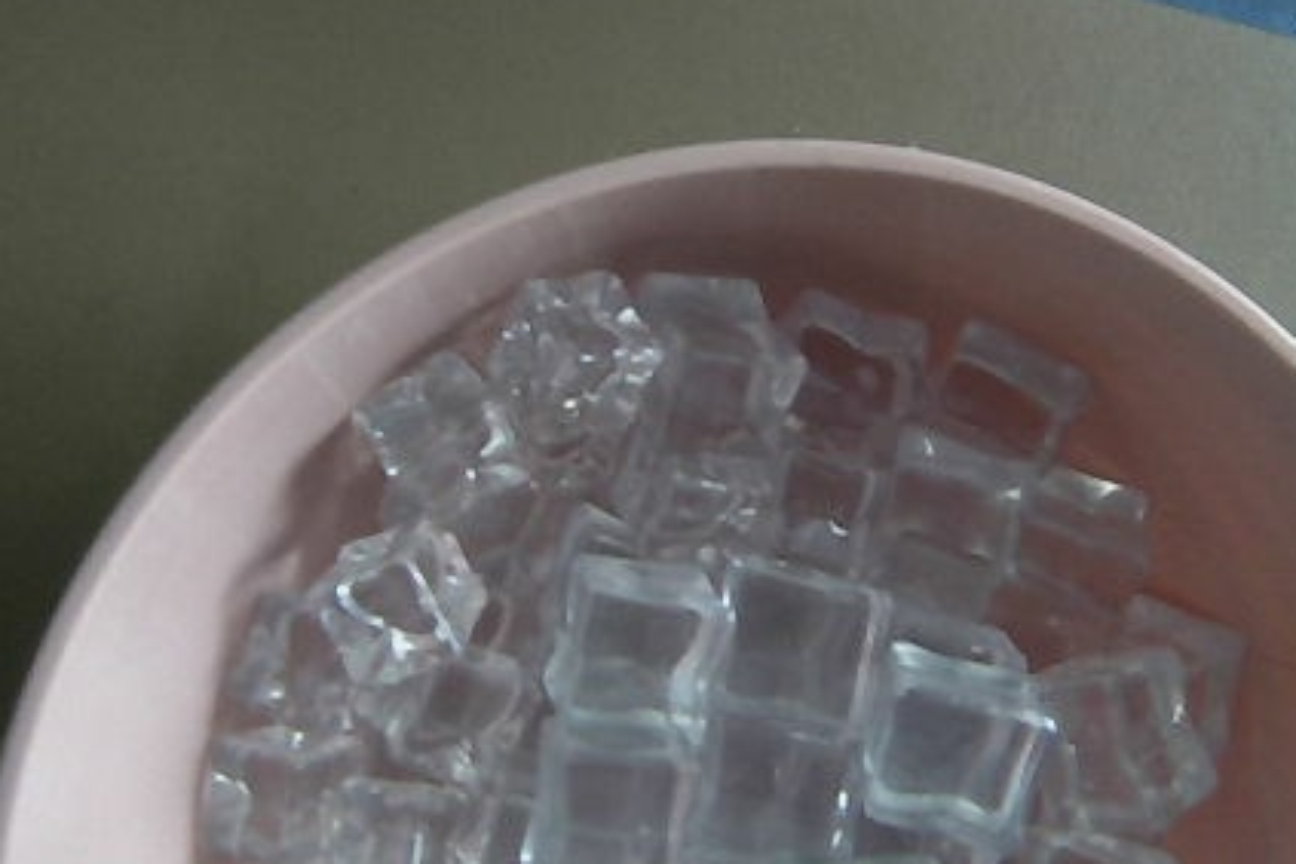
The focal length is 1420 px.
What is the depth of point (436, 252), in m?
0.175
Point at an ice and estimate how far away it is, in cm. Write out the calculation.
Position in the image: (954, 739)
Edges: (932, 828), (975, 661)
Size in pixels = √((975 - 932)² + (828 - 661)²) = 172 px
Physical size ≈ 2.6 cm
Distance = focal length · physical size / size in pixels = 1420 · 2.6 / 172 = 21.5 cm
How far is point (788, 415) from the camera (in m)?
0.229
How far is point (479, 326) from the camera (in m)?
0.219
